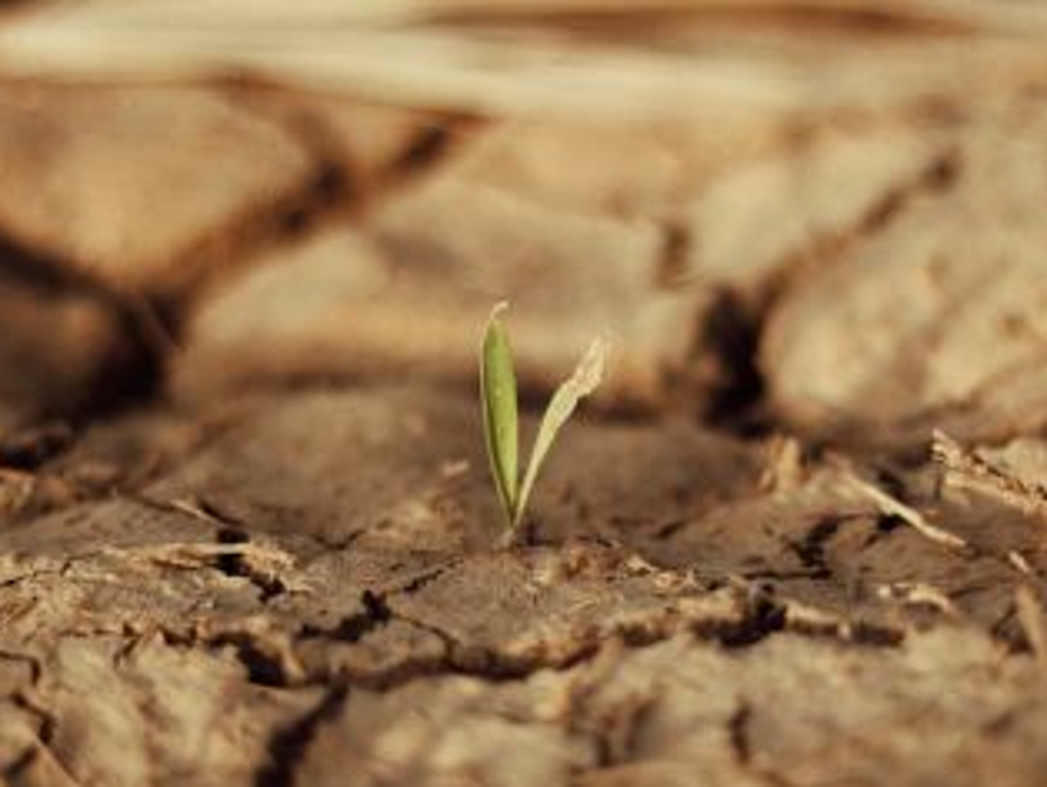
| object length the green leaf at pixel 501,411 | 2.9 centimeters |
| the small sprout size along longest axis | 3.1 centimeters |
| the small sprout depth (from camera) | 28.4 centimeters |
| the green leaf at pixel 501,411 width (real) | 0.4 centimeters |
